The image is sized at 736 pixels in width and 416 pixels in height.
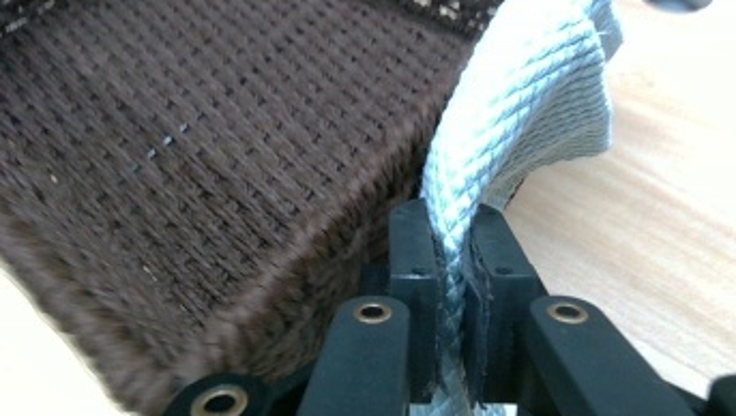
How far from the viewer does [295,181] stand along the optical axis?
25.6 centimetres

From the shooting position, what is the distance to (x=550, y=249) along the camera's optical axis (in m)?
0.221

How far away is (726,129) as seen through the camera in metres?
0.245

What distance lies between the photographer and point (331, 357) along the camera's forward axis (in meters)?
0.061

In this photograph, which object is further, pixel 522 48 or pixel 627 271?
pixel 627 271

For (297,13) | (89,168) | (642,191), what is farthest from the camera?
(297,13)

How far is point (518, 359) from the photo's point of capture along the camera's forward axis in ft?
0.246

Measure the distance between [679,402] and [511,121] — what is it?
5.6 centimetres

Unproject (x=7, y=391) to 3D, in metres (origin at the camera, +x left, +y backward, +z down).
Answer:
(0.162, -0.221, 0.083)

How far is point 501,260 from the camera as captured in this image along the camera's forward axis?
0.258ft

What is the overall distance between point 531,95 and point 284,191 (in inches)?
7.09

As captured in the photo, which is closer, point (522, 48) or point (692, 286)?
point (522, 48)

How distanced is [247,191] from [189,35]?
0.499 feet

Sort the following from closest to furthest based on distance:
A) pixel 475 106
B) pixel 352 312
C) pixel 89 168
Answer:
pixel 352 312 < pixel 475 106 < pixel 89 168

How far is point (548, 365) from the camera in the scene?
0.201 feet

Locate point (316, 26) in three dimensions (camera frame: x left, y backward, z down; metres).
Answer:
(0.035, -0.323, -0.125)

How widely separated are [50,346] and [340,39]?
0.776 ft

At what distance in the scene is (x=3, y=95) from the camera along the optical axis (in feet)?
1.059

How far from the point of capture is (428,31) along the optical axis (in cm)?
30.6

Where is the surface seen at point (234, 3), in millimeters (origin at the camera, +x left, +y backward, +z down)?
(97, -350, -151)

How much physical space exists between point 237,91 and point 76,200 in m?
0.110

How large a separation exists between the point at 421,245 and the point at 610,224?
17.9 centimetres
